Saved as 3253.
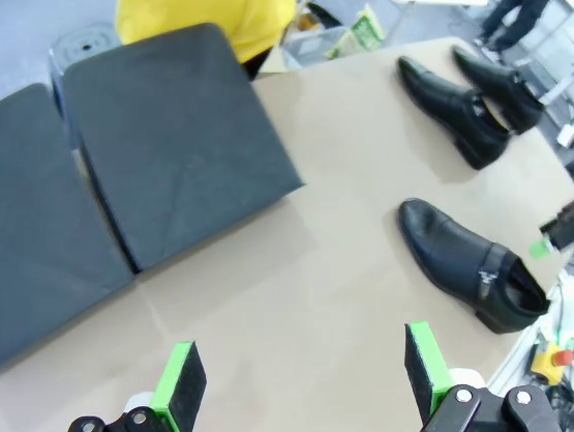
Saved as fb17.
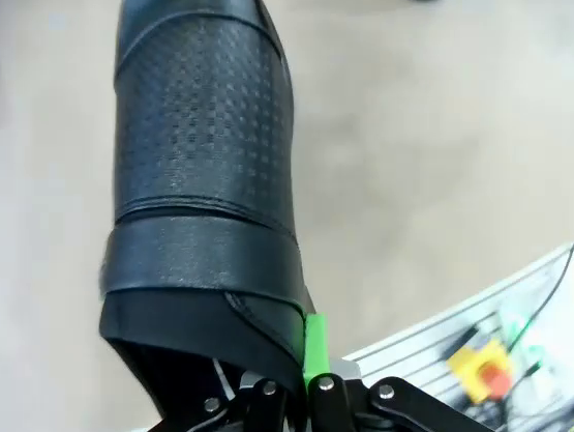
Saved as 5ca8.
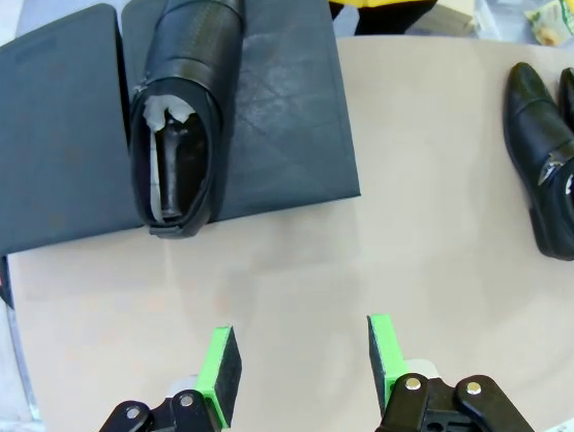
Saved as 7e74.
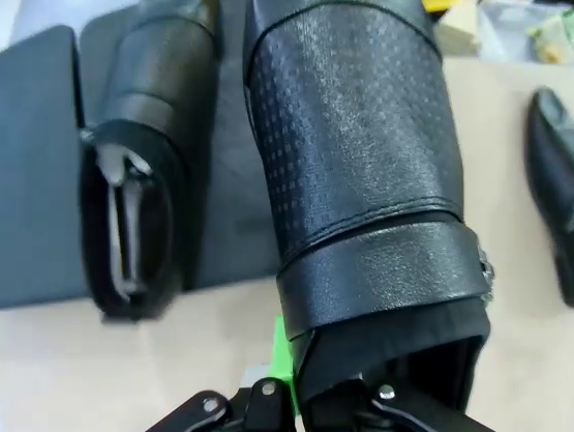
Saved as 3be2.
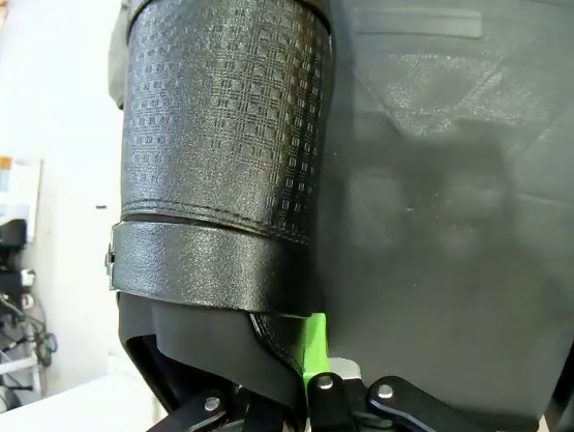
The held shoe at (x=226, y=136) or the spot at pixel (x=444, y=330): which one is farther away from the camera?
The spot at pixel (x=444, y=330)

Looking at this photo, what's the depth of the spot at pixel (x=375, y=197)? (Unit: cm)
19.0 cm

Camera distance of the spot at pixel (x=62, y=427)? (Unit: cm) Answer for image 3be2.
105.8 cm

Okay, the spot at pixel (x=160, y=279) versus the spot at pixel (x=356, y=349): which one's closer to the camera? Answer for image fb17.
The spot at pixel (x=160, y=279)

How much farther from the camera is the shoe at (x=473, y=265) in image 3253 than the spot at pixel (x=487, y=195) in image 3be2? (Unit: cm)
30.6 cm

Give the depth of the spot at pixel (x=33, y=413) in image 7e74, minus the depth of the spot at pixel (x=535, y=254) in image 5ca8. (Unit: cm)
-9.4 cm

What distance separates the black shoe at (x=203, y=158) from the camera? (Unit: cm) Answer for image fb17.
10.8 cm

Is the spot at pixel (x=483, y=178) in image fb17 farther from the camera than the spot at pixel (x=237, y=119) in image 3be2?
Yes

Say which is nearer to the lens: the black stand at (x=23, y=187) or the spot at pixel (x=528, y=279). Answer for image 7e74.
The black stand at (x=23, y=187)

